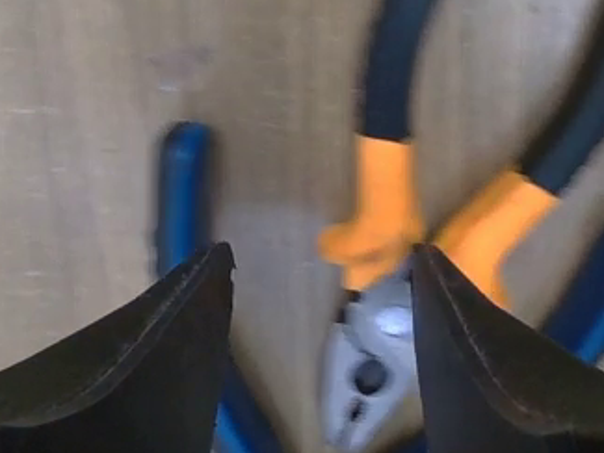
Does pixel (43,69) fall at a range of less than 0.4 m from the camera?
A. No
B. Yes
B
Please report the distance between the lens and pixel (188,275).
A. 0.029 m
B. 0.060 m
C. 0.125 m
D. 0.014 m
C
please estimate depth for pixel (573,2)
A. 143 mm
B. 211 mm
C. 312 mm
A
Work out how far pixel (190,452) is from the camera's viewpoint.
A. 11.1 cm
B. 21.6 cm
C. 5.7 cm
A
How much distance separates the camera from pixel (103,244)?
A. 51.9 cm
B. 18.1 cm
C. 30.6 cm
B
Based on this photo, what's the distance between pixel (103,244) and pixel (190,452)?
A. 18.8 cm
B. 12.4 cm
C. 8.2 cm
C
